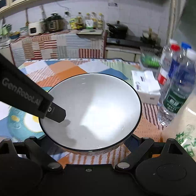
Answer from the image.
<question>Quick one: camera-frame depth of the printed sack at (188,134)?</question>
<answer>It's roughly 5.9in from the lens.</answer>
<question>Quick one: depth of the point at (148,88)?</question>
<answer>It's roughly 14.3in from the lens.</answer>
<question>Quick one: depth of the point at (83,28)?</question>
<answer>It's roughly 55.0in from the lens.</answer>
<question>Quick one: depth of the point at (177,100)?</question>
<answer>It's roughly 9.7in from the lens.</answer>
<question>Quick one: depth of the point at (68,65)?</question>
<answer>It's roughly 23.3in from the lens.</answer>
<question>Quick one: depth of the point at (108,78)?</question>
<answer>It's roughly 6.2in from the lens.</answer>
